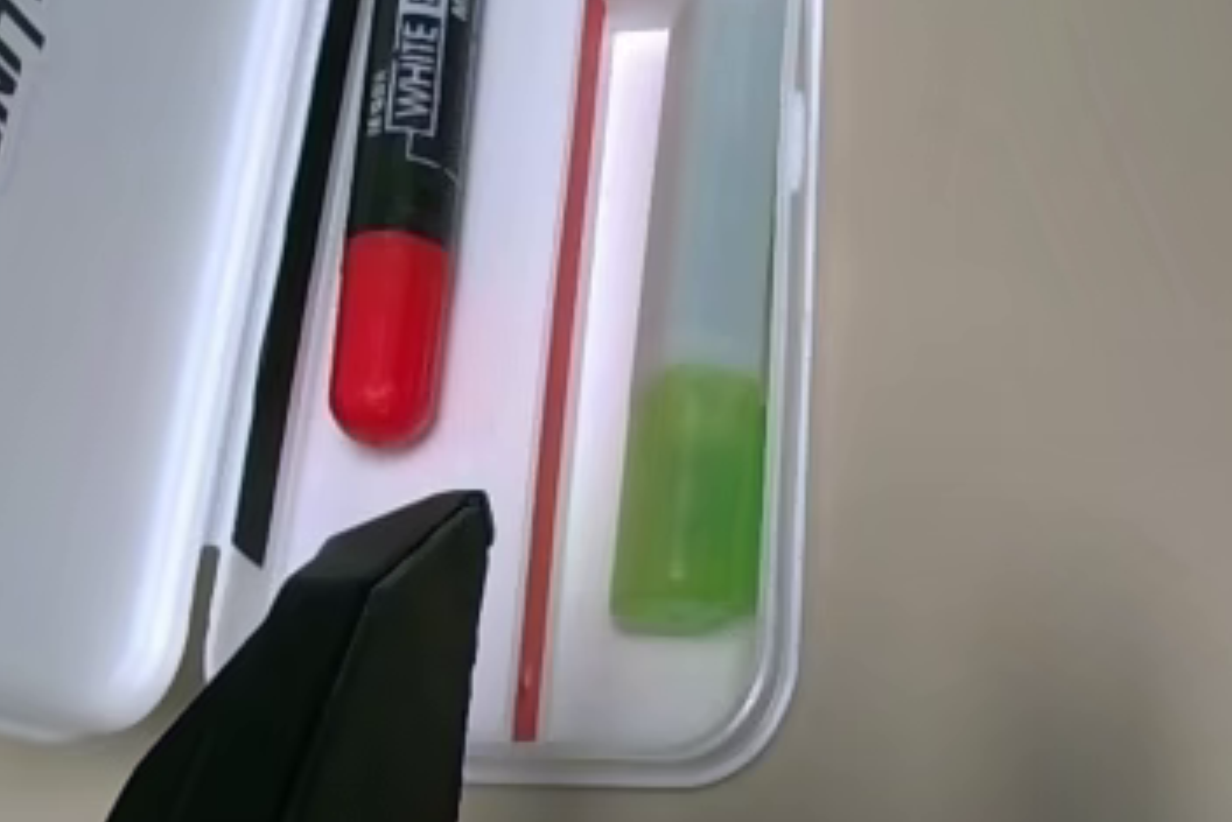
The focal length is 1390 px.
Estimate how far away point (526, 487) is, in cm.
21.4
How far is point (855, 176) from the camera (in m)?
0.230
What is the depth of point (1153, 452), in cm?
20.6
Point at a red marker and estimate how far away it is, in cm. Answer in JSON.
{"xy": [393, 320], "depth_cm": 21.7}
